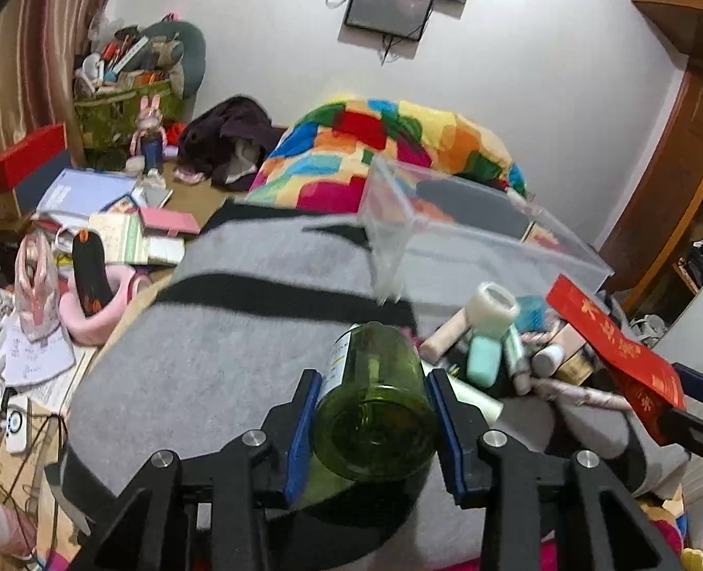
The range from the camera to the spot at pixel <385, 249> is 26 centimeters.
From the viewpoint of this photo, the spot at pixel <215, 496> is 5 centimeters away.
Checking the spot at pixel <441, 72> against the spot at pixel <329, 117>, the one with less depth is the spot at pixel <329, 117>.
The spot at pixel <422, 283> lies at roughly 25 centimeters from the camera.
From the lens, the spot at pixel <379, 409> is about 9 centimeters away.
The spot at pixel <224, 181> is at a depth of 88 centimeters.
